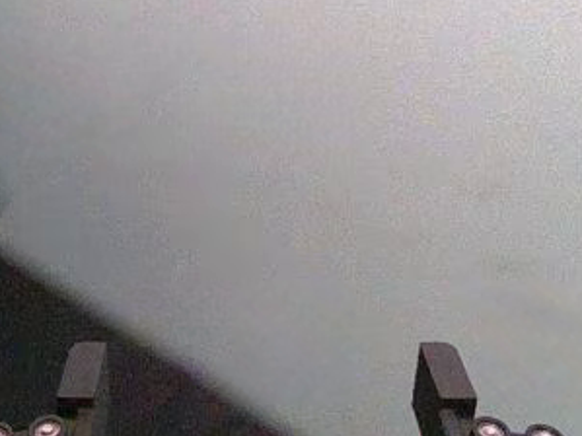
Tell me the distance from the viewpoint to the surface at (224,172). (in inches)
23.8
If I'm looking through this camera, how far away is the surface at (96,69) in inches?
27.4
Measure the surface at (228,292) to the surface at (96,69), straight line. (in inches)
9.8
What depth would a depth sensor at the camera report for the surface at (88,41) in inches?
27.5
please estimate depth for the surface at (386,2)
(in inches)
18.8
